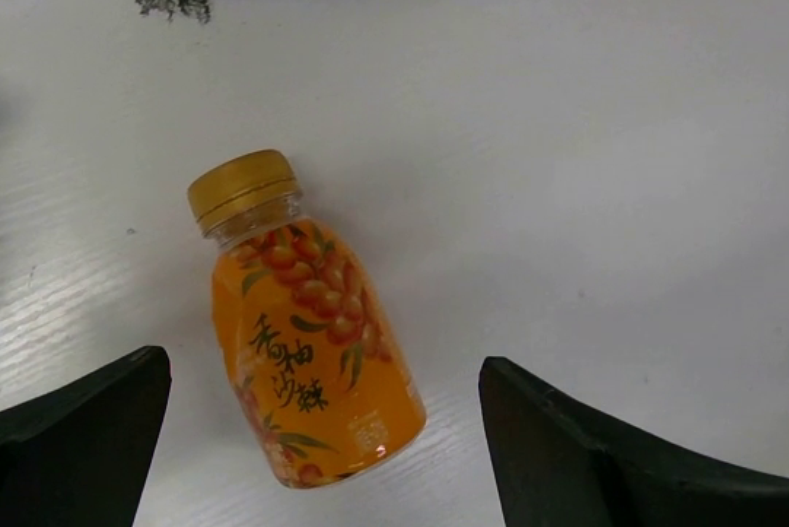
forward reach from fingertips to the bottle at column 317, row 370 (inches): 1
